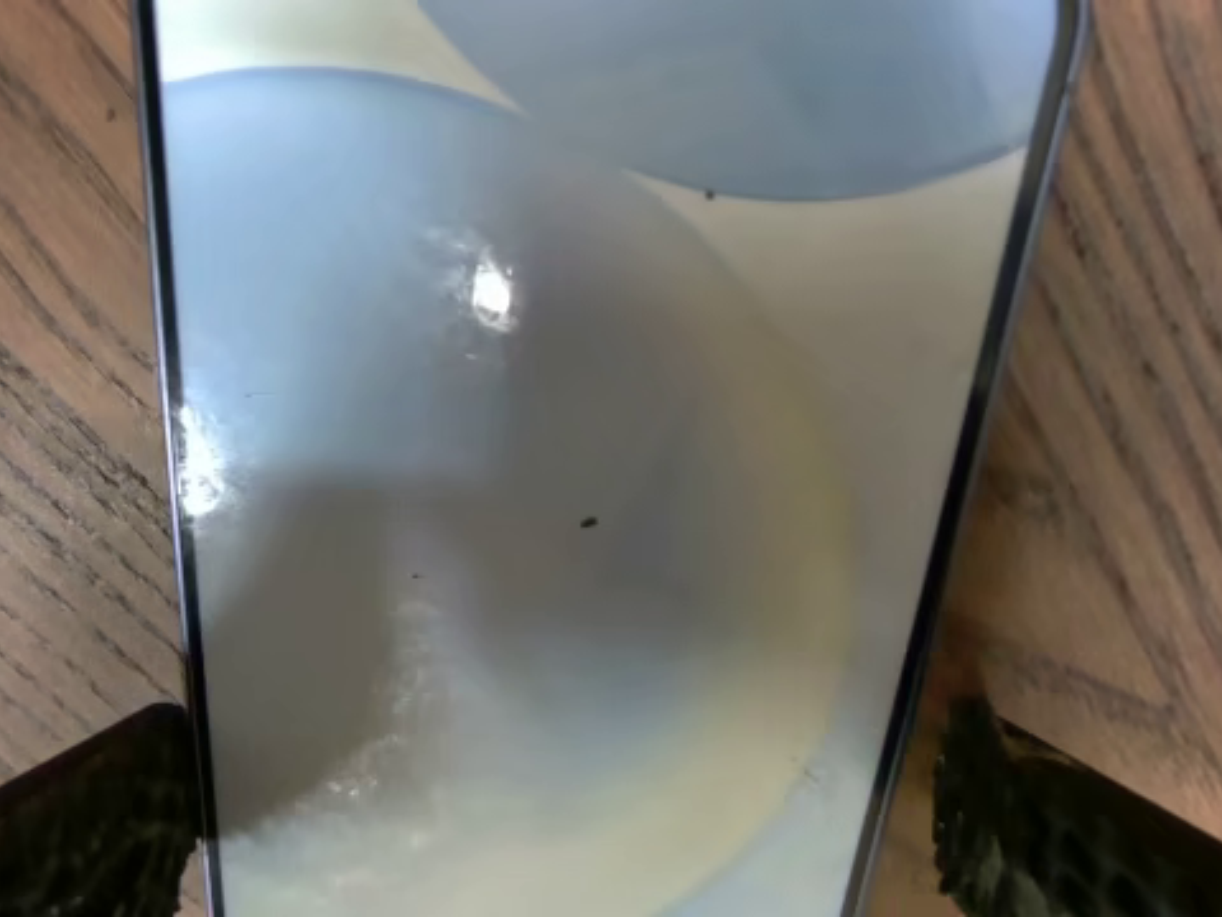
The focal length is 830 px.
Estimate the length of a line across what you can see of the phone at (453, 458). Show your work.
True span ~ 8.5 cm
Edges: (171, 458), (971, 458)
Apparent span = 971 - 171 = 800 px
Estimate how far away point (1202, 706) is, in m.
0.097
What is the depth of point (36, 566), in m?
0.098
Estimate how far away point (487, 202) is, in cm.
7.8
